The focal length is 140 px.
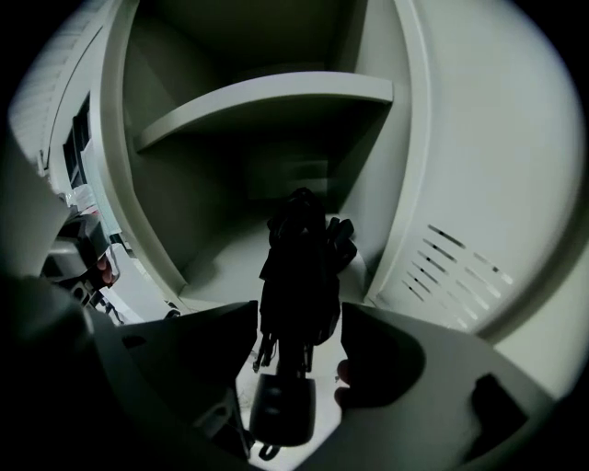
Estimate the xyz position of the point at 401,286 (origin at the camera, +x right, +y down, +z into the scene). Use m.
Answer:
(0.097, 0.048, 0.106)

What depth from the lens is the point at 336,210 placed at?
0.349 metres

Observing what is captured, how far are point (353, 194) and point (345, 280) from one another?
141 millimetres

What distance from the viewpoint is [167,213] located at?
0.149 meters

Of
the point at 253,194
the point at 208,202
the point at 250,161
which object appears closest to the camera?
the point at 208,202

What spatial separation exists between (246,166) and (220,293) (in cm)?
42.0

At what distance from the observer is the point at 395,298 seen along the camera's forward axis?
11.3 centimetres

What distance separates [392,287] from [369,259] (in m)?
0.064

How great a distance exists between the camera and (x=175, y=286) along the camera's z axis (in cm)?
14.7

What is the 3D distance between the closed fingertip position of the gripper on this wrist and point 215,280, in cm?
12.7

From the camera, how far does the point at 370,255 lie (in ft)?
0.566

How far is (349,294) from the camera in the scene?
0.492 feet

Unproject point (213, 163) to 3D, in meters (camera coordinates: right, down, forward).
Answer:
(-0.185, -0.159, 0.263)

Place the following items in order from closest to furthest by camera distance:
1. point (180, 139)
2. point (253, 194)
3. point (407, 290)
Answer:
point (407, 290), point (180, 139), point (253, 194)

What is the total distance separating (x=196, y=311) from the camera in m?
0.161

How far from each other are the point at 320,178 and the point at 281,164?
0.141m

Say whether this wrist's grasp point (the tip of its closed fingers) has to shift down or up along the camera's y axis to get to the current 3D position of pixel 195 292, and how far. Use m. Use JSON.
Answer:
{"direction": "down", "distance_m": 0.024}

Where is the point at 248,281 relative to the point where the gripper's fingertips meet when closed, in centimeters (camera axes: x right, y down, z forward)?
(-5.6, 1.0, 6.8)

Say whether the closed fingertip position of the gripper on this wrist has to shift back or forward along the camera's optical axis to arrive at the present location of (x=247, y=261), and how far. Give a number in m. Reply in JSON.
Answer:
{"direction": "forward", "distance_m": 0.101}

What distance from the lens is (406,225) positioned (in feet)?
0.270

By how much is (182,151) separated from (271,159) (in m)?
0.297

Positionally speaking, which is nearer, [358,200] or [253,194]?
[358,200]

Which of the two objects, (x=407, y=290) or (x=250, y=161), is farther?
(x=250, y=161)

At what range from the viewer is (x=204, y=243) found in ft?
0.798

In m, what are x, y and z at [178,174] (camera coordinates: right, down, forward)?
(-0.180, -0.092, 0.164)

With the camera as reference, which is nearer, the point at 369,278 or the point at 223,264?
the point at 369,278

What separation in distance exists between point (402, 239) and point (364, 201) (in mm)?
107
